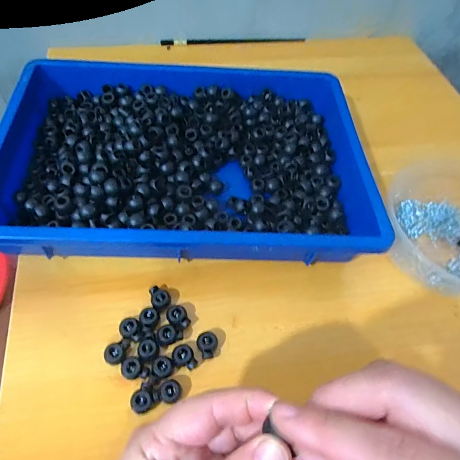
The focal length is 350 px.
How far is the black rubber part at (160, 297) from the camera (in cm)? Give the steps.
Edge pixels: (158, 286), (158, 311)
Physical size ≈ 2.3 cm
Size in the image = 311 - 286 = 25 px
Distance = focal length × physical size / size in the image = 350 × 2.3 / 25 = 32.2 cm
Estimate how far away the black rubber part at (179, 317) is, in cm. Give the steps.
Edge pixels: (166, 319), (189, 319)
Physical size ≈ 2.0 cm
Size in the image = 189 - 166 = 23 px
Distance = focal length × physical size / size in the image = 350 × 2.0 / 23 = 30.4 cm
